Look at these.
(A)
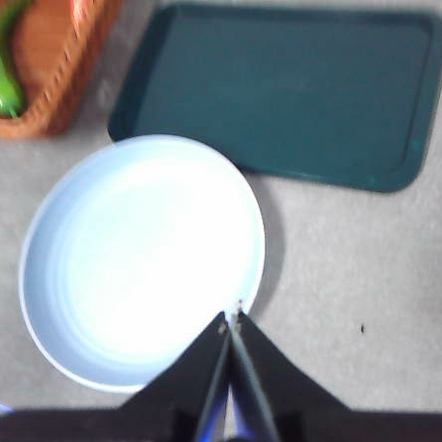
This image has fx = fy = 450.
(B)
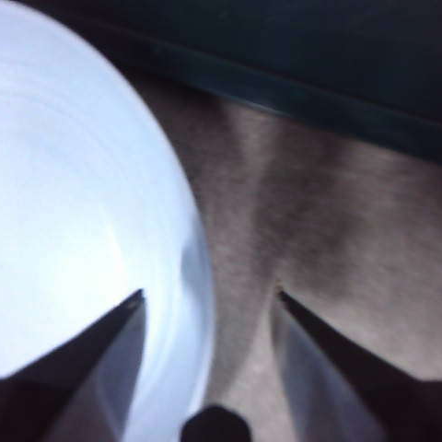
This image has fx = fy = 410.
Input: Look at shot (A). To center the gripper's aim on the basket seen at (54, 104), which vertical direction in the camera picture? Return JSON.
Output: {"result": "up"}
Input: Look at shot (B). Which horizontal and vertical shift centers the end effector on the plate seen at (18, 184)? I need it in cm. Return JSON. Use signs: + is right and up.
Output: {"right_cm": -7.6, "up_cm": 2.5}
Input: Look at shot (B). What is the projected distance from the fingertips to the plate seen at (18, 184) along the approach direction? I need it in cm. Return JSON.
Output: {"result_cm": 5.5}
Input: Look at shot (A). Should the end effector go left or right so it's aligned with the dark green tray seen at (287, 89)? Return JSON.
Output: {"result": "right"}
